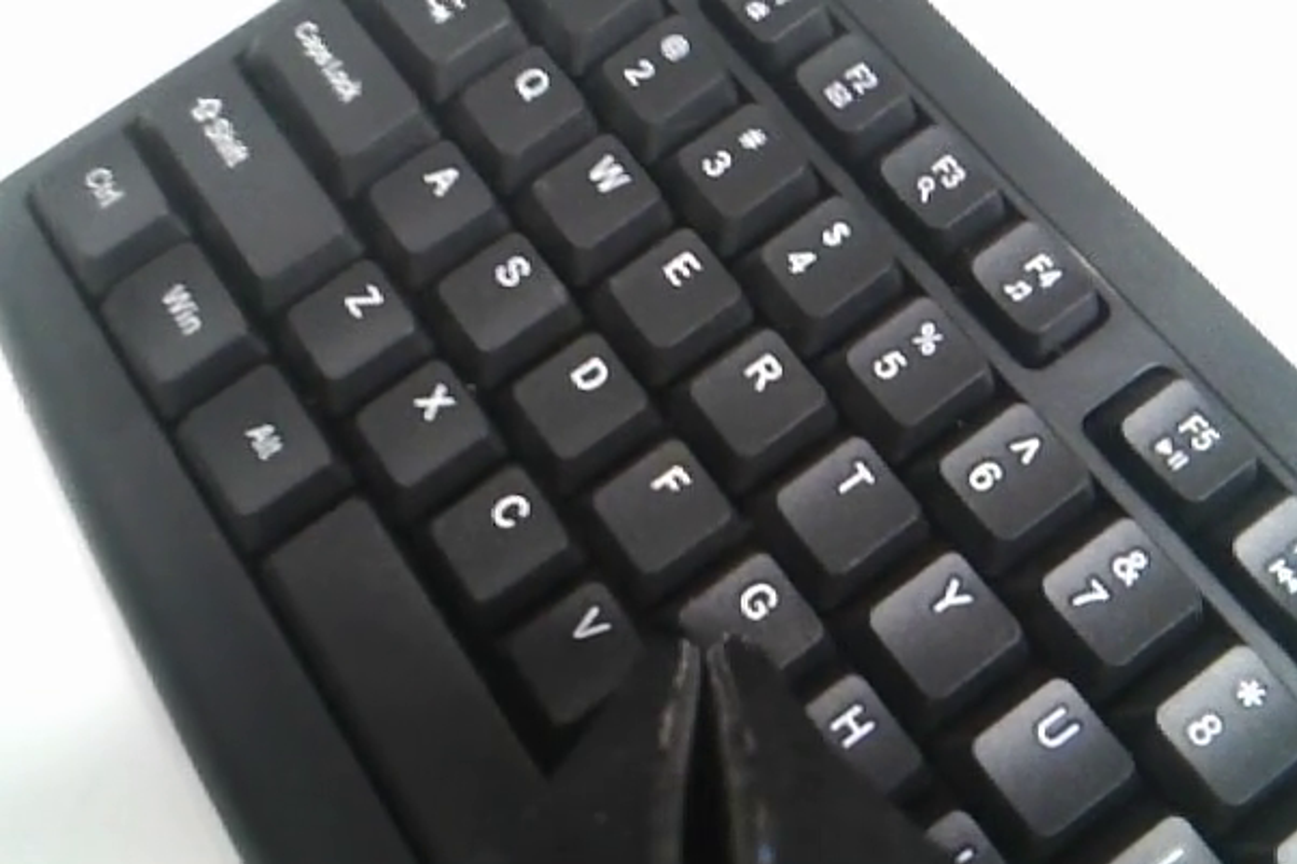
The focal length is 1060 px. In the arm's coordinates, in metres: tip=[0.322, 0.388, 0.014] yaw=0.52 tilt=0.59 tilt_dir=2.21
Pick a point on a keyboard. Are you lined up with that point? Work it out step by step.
Keyboard: at (466, 345)
Where the gripper would land: (704, 770)
Error right in the image: about -0.034 m
Error up in the image: about 0.055 m
Image right, in the arm's axes = (cos(yaw), sin(yaw)) = (cos(0.52), sin(0.52)) = (0.868, 0.497)
Image up, in the arm's axes = (-sin(yaw), cos(yaw)) = (-0.497, 0.868)
Move = error right * image right + error up * image up = -0.034 * (0.868, 0.497) + 0.055 * (-0.497, 0.868) = (-0.057, 0.031) m
Target = tip + move = (0.322, 0.388) + (-0.057, 0.031) = (0.265, 0.419) m
Length of the move = sqrt((-0.057)^2 + 0.031^2) = 0.065 m
Lined up (within 0.02 m)? 0.065 >= 0.02, so no
